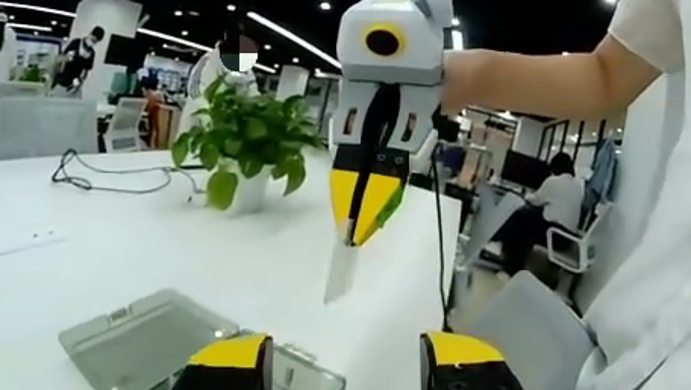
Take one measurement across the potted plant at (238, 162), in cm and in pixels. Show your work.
True span ≈ 27.5 cm
Opposite edges: (212, 207), (276, 100)
Span in the image = sqrt((276 - 212)^2 + (207 - 100)^2) = 125 px
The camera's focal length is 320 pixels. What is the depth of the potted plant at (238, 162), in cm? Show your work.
Distance = focal length * true span / span in the image = 320 * 27.5 / 125 = 70.4 cm
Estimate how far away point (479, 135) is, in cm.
501.9
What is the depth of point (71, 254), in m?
0.349
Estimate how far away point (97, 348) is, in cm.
20.5
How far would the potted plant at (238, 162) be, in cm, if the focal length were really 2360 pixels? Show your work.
Distance = focal length * true span / span in the image = 2360 * 27.5 / 125 = 519.2 cm
